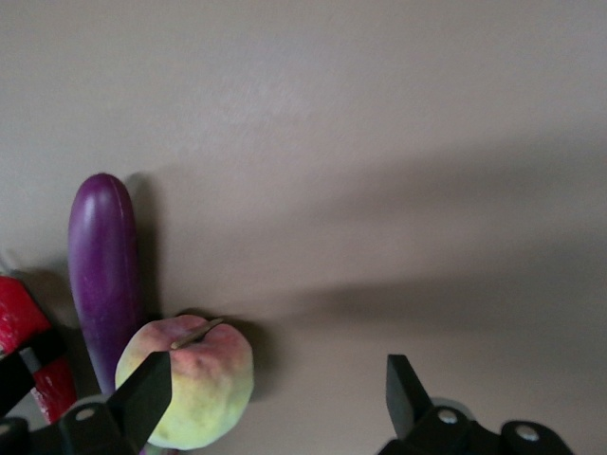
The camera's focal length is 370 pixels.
If this image were projected onto a see-through screen, is the red chili pepper seen at <24, 321> on the right or left for viewers behind the screen?
1: left 2: right
2
Should a stitched panorama frame go on the right or left edge to reveal more space on the eggplant seen at <101, 236>'s side of the gripper?
1: right 2: left
2
